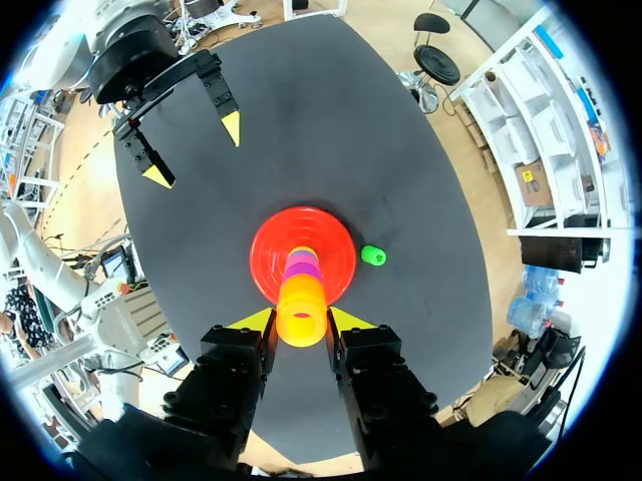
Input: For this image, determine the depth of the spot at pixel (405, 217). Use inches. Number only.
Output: 13.6
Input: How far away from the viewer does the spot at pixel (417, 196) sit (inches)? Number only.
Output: 13.6
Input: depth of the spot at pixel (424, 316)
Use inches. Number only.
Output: 13.8
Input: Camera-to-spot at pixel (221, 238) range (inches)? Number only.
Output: 13.6
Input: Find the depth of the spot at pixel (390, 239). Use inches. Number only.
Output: 13.7
